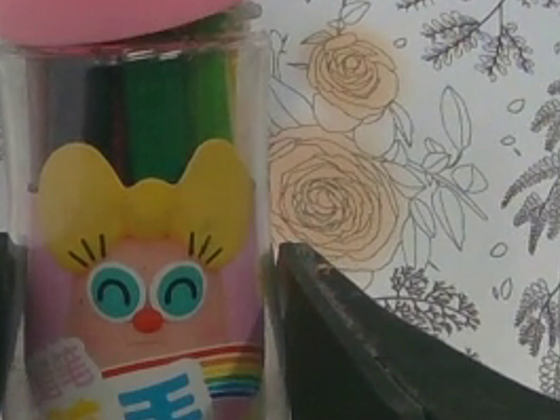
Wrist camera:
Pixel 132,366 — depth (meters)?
0.12
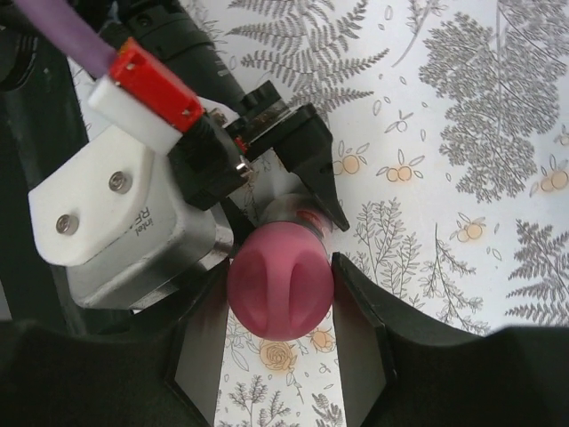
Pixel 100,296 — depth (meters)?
0.09
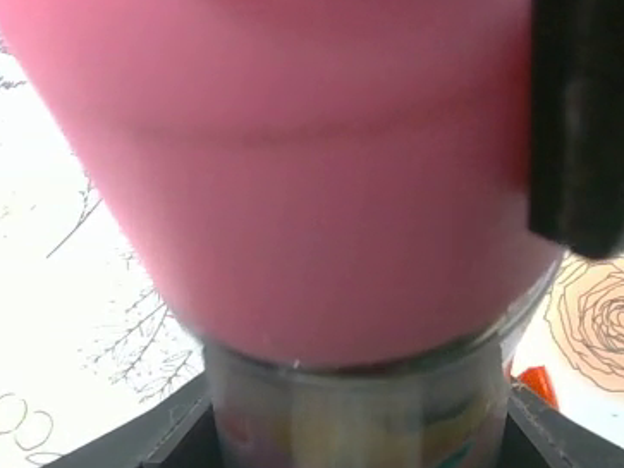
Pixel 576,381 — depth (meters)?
0.15
